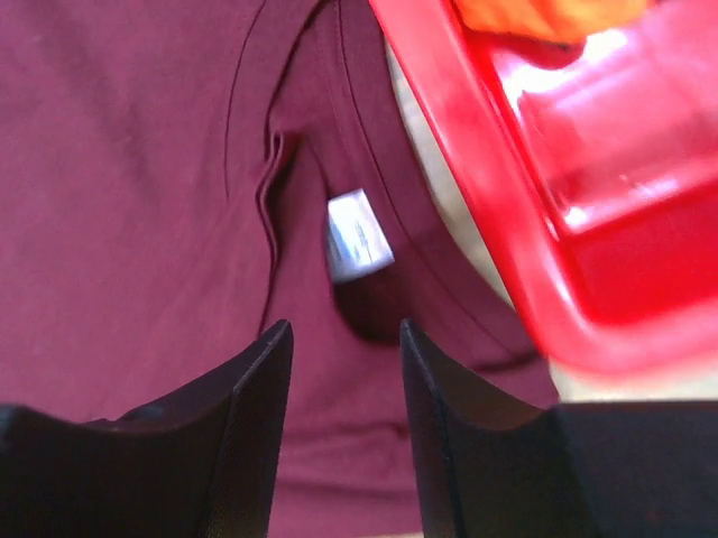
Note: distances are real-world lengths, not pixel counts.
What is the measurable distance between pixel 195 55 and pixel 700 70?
18.7 centimetres

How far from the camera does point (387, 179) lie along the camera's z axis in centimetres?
17.9

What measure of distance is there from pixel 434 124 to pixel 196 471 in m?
0.080

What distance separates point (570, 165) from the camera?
0.157 meters

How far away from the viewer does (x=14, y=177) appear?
23.1cm

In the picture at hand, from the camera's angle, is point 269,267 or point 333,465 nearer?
point 269,267

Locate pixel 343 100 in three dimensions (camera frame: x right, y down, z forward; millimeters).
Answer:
(-7, -68, 175)

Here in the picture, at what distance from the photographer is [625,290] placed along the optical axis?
0.372 feet

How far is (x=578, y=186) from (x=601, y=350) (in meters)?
0.080

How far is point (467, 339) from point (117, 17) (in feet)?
0.678

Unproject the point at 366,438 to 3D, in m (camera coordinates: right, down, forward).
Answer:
(0.002, 0.083, 0.218)

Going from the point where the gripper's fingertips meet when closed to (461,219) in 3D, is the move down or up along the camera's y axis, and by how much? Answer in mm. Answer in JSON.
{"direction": "up", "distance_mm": 41}

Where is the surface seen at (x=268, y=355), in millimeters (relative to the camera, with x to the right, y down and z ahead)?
(-23, 21, 110)

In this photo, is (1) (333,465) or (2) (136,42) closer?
(2) (136,42)

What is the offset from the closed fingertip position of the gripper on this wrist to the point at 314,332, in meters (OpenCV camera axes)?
(-0.016, 0.009, 0.061)

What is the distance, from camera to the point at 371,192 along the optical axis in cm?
18.2

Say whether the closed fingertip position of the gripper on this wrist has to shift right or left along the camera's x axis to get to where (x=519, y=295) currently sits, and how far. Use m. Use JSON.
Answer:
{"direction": "right", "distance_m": 0.043}

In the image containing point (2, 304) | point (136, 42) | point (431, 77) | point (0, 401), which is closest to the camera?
point (431, 77)

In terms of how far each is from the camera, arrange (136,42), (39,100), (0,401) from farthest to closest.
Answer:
(0,401)
(39,100)
(136,42)

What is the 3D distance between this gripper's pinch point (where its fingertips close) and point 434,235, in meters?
0.058

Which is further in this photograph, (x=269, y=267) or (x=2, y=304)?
(x=2, y=304)

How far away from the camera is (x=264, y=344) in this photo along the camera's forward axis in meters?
0.119

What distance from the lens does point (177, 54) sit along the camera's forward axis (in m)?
0.187

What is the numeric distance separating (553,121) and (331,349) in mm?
134

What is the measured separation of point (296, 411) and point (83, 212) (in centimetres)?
15.1

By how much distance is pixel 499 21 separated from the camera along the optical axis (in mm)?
131

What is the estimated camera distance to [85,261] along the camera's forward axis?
0.235m
